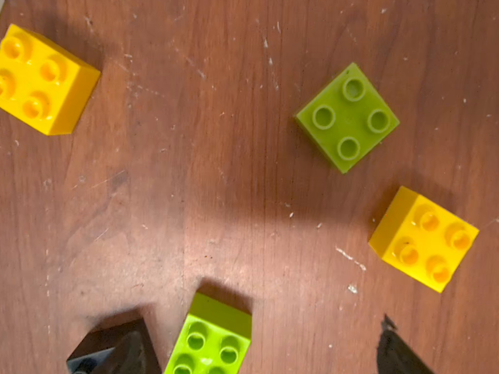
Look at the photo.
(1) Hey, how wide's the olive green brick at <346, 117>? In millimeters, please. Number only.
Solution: 32
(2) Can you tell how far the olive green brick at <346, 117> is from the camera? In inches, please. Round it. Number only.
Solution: 5
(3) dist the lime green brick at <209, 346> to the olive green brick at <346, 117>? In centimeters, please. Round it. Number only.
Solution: 11
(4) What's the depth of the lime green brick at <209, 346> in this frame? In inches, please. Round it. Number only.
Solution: 6
